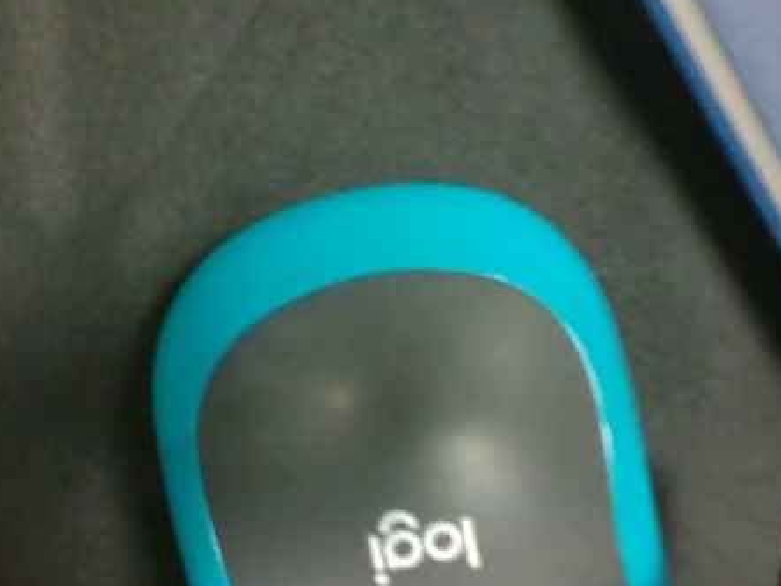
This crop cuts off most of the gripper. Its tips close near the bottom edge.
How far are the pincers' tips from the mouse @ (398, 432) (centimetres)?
It measures 2 cm.
